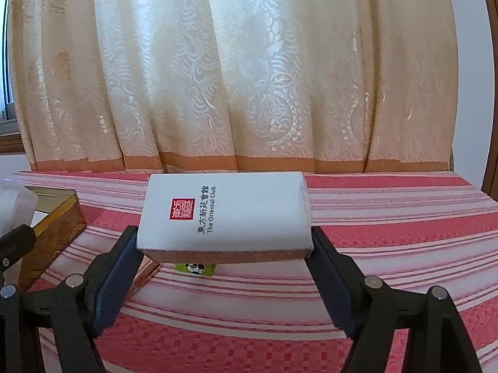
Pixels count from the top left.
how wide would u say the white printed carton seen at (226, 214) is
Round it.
4 cm
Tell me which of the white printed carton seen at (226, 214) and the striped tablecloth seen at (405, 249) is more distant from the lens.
The striped tablecloth
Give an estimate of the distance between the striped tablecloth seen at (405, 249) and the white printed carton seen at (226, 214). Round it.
26 cm
